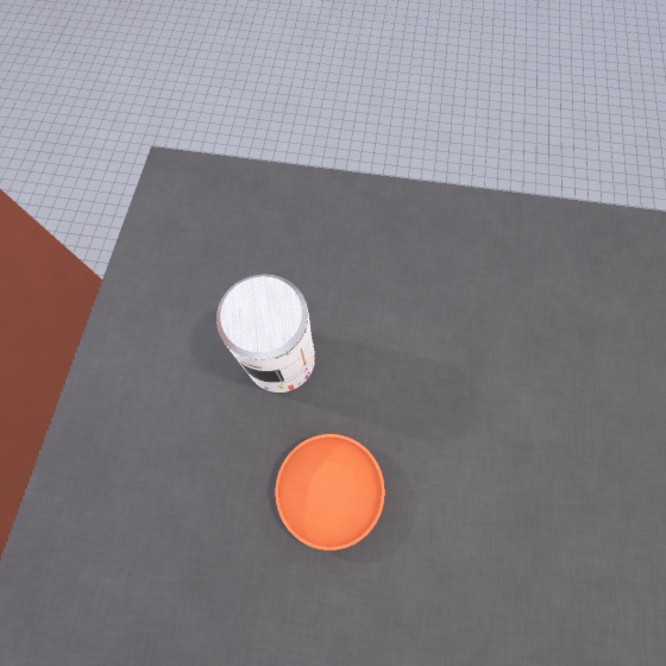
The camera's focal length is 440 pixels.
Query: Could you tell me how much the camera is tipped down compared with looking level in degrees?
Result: About 71 degrees.
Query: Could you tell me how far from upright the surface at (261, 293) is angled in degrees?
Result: About 90 degrees.
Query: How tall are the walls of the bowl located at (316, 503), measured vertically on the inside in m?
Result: About 0.02 metres.
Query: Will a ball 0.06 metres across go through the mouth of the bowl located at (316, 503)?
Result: Yep.
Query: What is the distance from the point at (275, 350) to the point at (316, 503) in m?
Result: About 0.16 metres.
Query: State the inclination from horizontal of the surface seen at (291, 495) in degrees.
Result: About 32 degrees.
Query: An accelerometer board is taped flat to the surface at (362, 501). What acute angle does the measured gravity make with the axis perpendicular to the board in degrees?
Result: About 26 degrees.
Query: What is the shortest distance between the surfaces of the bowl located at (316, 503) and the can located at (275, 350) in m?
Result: About 0.05 metres.
